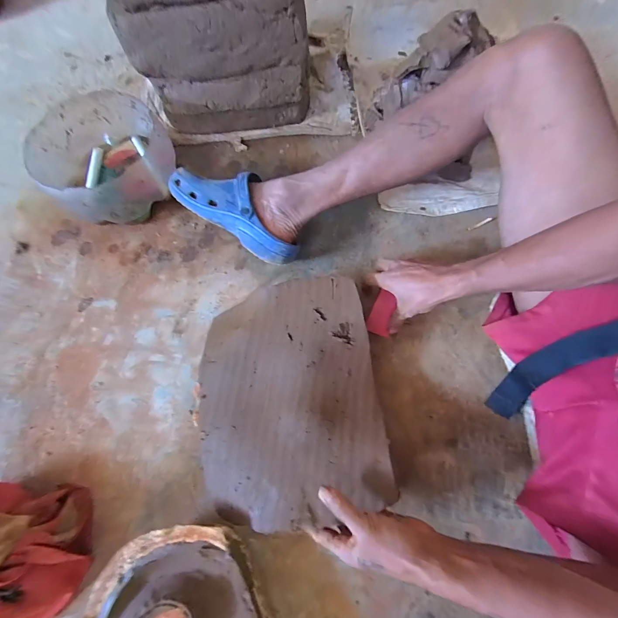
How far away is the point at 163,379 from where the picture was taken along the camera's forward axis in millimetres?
514

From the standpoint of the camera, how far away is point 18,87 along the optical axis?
2.589ft

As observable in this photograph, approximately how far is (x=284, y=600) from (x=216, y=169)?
0.762 m

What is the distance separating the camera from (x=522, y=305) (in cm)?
45.6

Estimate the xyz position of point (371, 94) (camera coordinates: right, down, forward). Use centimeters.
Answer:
(14.3, -49.3, 70.3)

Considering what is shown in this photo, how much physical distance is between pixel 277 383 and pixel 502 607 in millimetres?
317

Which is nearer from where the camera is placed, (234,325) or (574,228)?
(574,228)

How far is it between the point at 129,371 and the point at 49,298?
225 millimetres

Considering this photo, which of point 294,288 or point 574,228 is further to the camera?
point 294,288

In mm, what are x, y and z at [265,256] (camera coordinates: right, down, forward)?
(-73, -89, 516)

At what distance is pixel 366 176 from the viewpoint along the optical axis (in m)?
0.477

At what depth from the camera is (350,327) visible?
0.459m

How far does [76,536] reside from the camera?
420 millimetres

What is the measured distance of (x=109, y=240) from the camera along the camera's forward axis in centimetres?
61.1

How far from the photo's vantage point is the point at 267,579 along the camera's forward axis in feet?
1.314

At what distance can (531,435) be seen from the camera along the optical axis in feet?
1.486

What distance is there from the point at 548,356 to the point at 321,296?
30.0cm

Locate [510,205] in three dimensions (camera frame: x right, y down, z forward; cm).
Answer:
(28.8, -14.8, 43.7)

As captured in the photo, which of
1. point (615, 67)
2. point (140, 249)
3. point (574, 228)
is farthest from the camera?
point (615, 67)

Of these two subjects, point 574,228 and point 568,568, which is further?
point 574,228

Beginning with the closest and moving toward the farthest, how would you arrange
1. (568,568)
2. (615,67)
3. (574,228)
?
(568,568) < (574,228) < (615,67)

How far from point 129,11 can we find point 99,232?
366mm

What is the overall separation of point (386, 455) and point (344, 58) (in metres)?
0.856
